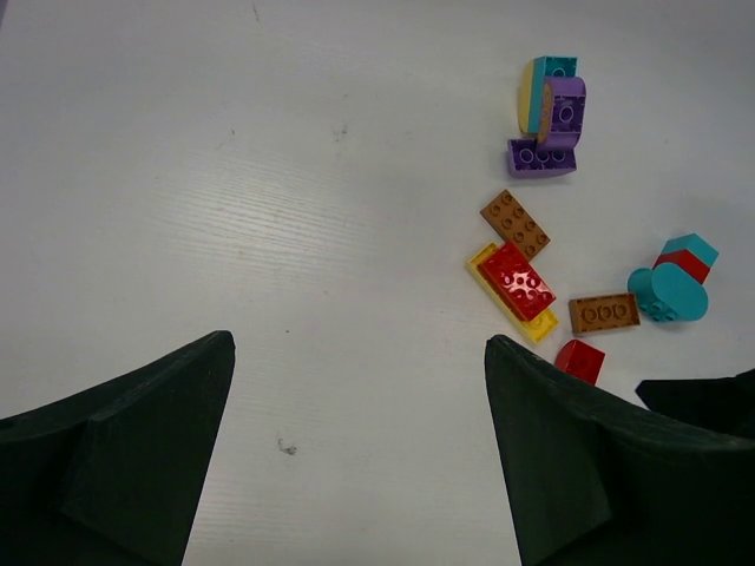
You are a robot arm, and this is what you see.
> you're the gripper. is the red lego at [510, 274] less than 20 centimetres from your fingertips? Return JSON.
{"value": false}
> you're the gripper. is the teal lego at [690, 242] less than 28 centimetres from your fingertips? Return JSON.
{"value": false}
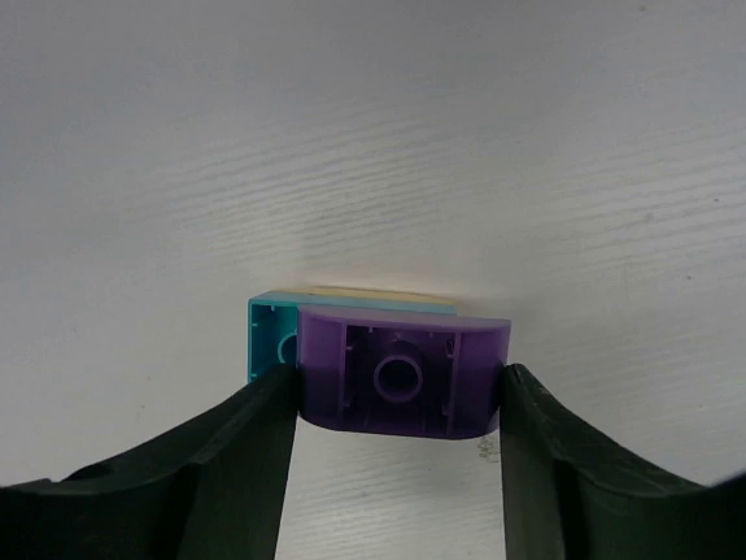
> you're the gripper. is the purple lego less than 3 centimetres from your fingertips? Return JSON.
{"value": true}
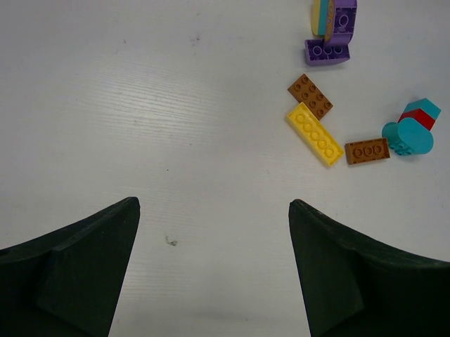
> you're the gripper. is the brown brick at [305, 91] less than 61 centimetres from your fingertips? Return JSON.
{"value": true}
